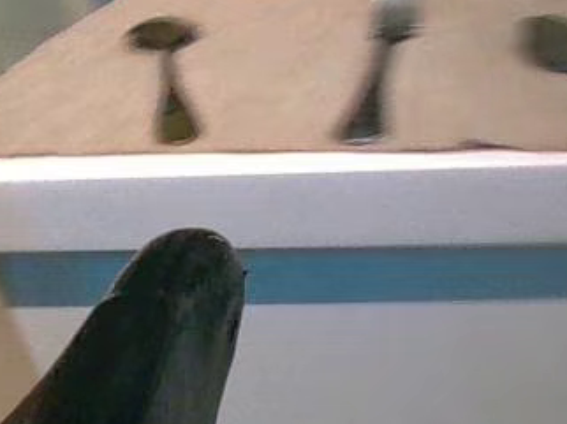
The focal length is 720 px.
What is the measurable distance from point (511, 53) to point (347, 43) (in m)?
0.09

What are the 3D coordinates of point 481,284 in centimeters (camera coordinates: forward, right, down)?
(28.6, 8.1, 3.0)

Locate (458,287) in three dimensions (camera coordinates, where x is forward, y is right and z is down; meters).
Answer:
(0.289, 0.072, 0.031)

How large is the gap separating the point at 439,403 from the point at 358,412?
0.132 ft

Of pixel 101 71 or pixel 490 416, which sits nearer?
pixel 490 416

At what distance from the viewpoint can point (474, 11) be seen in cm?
40.7

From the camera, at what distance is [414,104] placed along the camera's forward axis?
30.3cm

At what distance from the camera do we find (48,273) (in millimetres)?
333

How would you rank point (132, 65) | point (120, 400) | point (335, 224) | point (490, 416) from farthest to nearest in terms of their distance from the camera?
point (132, 65), point (490, 416), point (335, 224), point (120, 400)

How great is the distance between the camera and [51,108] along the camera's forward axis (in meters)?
0.36

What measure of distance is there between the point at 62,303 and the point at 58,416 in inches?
11.54

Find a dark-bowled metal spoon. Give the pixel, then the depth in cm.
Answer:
(166,90), 35.9 cm

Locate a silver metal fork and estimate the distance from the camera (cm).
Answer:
(379, 73), 34.2 cm

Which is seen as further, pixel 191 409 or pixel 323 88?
pixel 323 88

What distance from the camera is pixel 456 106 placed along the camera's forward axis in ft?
0.97

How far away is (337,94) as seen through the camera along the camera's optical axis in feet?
1.06

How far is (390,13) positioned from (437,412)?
21.8 centimetres

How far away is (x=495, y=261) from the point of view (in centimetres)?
27.8

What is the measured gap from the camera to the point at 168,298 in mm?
80
